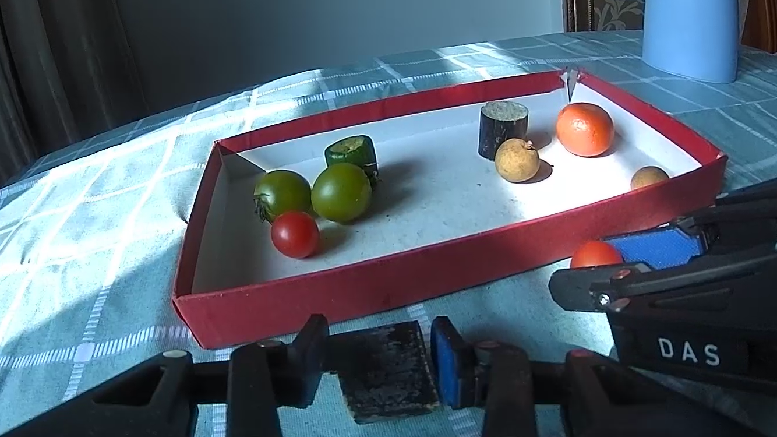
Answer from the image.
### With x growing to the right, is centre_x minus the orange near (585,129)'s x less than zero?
yes

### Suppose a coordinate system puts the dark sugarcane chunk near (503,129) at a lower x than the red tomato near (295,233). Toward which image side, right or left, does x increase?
left

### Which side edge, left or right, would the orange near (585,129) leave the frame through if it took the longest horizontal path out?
left

